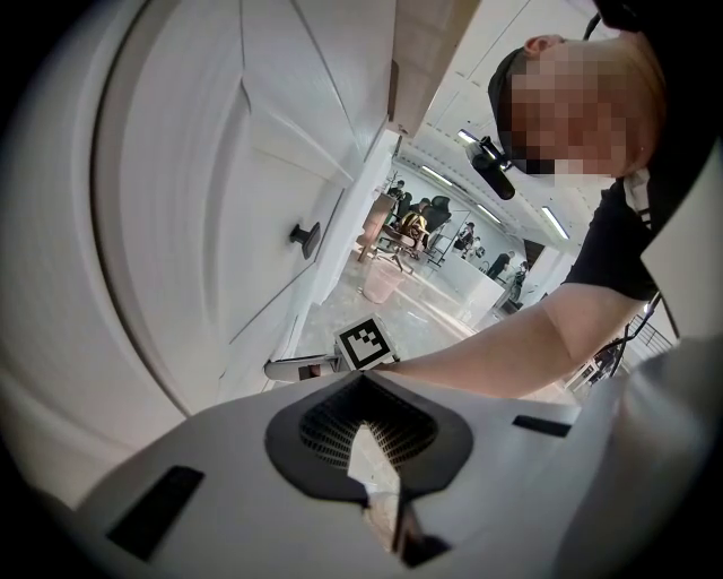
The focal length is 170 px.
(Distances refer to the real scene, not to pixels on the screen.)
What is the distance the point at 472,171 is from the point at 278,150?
5.955 m

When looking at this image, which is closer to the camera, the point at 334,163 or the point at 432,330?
the point at 334,163

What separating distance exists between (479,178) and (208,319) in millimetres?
6223

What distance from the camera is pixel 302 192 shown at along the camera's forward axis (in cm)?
12.0

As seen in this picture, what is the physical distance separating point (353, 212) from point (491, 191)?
6074 mm

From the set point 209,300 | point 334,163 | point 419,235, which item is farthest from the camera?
point 419,235

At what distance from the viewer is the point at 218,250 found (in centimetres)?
6.5

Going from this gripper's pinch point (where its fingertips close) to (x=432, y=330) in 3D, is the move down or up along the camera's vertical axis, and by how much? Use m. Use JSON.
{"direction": "down", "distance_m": 0.322}

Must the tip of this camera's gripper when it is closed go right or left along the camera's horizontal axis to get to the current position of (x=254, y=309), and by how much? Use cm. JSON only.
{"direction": "left", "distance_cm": 9.7}

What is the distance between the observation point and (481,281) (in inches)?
115.12

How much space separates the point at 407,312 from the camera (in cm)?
144.7

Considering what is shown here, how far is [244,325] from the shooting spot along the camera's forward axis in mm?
119

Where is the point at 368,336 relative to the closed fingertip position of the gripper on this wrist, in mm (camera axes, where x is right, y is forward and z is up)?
(2, 104, -10)

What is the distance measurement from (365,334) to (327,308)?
0.820 m

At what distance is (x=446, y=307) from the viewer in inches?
82.78

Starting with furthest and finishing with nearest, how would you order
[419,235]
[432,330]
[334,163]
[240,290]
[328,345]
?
[419,235]
[432,330]
[328,345]
[334,163]
[240,290]

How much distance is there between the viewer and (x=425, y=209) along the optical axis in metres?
2.321

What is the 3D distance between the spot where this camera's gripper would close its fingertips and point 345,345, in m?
0.104

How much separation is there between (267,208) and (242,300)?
0.063m

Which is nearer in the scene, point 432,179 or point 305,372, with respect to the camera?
point 305,372

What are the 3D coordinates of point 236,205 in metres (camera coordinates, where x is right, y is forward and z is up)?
(-0.058, 0.065, 0.039)

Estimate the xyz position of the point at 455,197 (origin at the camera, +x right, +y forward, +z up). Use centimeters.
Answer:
(329.0, 504.5, 313.3)

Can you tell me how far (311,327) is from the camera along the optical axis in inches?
32.46

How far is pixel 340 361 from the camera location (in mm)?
216

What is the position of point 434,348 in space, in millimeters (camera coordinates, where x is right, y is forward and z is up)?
(552, 1179, -461)

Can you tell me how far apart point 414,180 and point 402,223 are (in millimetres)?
4191

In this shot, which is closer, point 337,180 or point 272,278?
point 272,278
